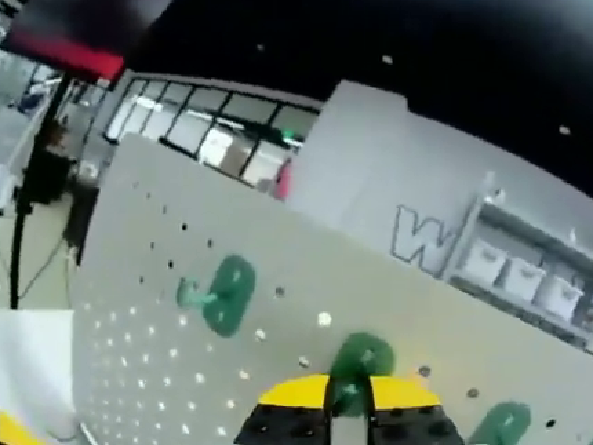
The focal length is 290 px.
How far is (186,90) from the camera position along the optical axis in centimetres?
415.0

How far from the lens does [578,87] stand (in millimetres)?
1121

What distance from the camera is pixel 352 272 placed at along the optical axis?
0.128m

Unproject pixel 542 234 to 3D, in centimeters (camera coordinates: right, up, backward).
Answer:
(178.6, -6.5, -158.5)

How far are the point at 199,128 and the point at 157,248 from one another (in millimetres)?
4185

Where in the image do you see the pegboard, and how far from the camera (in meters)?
(151, 354), 0.176 meters

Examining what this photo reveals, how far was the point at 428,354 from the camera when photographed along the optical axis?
0.107 meters

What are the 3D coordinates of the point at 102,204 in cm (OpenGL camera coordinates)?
(-18.4, 1.9, -23.1)

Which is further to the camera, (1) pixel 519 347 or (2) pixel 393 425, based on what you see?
(1) pixel 519 347

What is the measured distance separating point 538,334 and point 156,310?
220mm

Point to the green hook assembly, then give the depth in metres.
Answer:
(359, 361), 0.119 metres

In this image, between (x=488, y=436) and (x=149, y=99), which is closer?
(x=488, y=436)

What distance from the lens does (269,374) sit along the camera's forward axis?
0.136m

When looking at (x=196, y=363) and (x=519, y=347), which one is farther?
(x=196, y=363)

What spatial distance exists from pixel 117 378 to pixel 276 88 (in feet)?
12.936

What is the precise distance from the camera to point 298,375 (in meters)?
0.130

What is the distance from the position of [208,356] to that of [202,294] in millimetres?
37

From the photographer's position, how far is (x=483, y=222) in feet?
6.704

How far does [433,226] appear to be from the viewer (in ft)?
7.756
